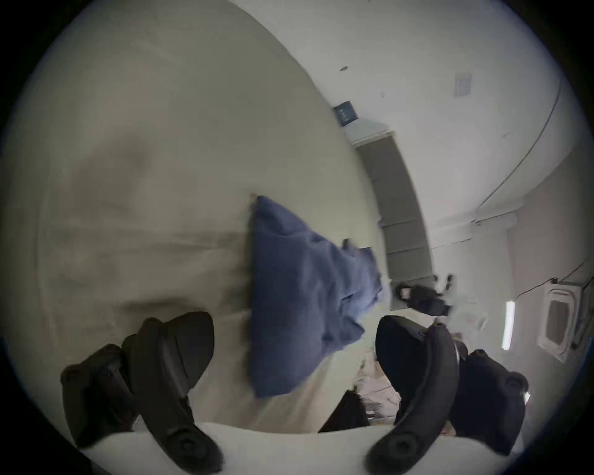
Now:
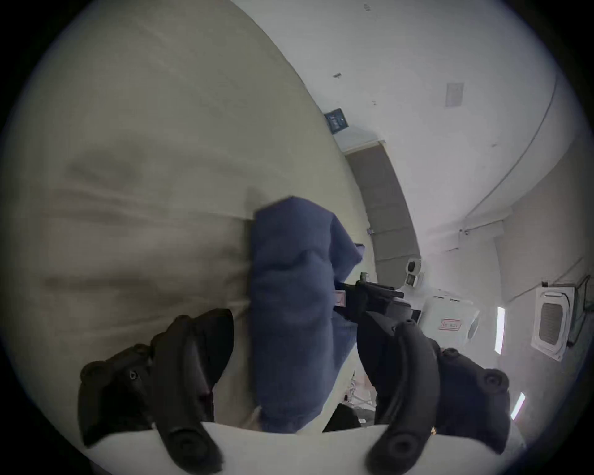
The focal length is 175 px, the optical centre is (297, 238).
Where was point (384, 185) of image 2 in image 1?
[394, 177]
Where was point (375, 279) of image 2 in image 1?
[386, 272]
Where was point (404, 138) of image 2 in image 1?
[413, 129]
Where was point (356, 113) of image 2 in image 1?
[365, 105]
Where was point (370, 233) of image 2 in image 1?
[381, 226]
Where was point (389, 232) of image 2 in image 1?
[399, 224]
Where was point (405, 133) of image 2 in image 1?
[415, 124]
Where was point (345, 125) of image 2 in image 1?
[355, 117]
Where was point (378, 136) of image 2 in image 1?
[388, 127]
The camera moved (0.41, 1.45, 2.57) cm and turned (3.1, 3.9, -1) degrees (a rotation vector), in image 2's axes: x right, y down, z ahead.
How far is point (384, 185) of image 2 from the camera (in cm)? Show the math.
Same point in image 1: (394, 177)
Lens distortion: too large to triangulate
Depth by eye ≈ 97.6 cm
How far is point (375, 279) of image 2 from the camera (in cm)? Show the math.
Same point in image 1: (386, 272)
Lens distortion: too large to triangulate
Depth by eye ≈ 82.9 cm
